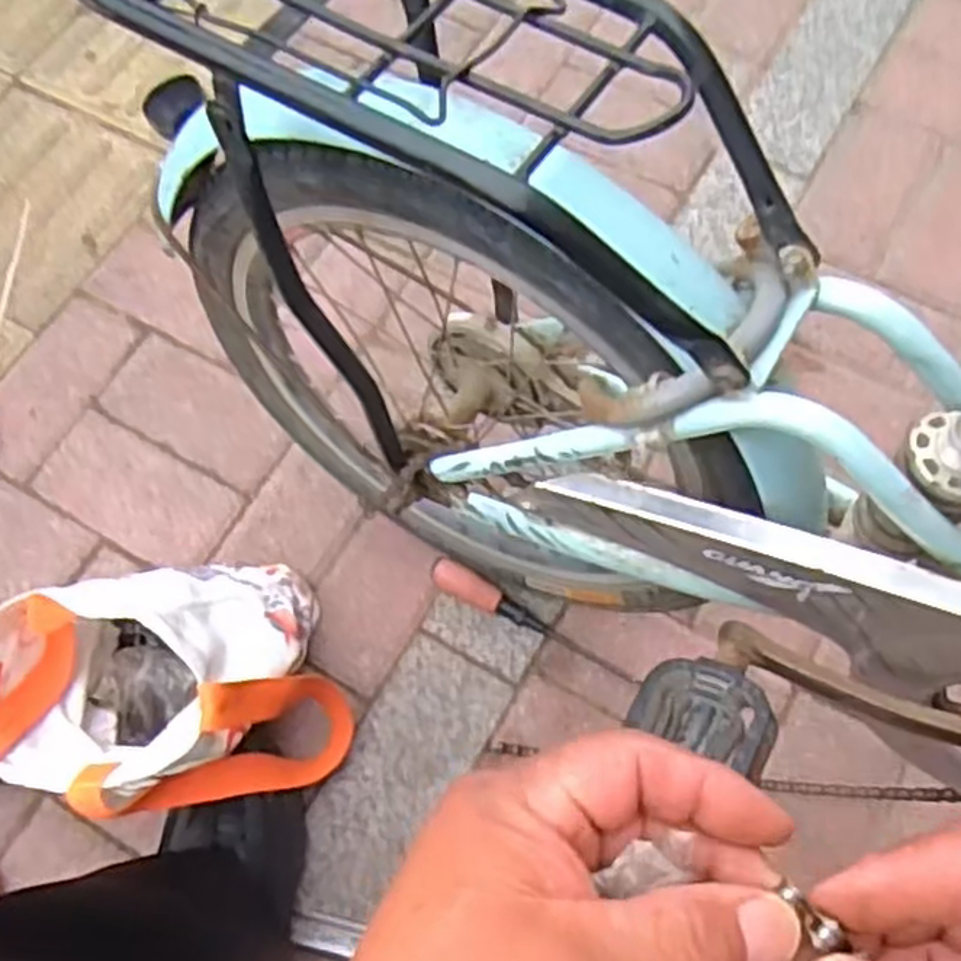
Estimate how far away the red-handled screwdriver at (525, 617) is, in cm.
80.0
